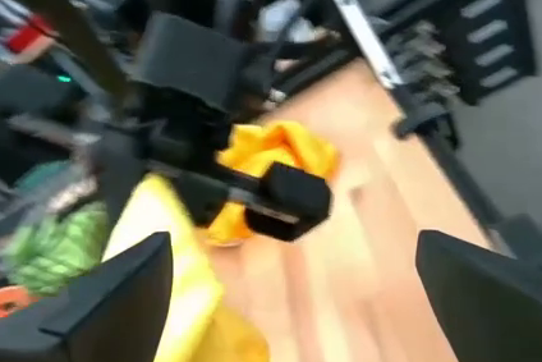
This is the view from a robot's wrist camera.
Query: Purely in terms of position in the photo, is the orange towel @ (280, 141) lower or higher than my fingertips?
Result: In the photo, the orange towel @ (280, 141) appears higher than the fingertips.
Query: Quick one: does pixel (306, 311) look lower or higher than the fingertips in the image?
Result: In the image, pixel (306, 311) appears lower than the fingertips.
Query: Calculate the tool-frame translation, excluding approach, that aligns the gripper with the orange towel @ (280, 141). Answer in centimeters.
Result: Move the gripper 1.9 centimeters right and 7.6 centimeters down.
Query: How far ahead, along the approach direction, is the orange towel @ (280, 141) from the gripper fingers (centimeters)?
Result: Something like 42.5 centimeters.
